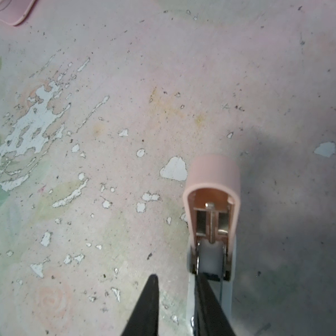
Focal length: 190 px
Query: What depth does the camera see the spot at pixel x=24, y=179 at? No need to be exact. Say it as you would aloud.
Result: eighteen centimetres
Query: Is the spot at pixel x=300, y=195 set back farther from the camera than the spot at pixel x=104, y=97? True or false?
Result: false
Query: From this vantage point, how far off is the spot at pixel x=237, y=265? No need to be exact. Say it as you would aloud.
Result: twelve centimetres
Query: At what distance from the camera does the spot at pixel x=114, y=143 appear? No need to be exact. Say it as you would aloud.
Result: sixteen centimetres
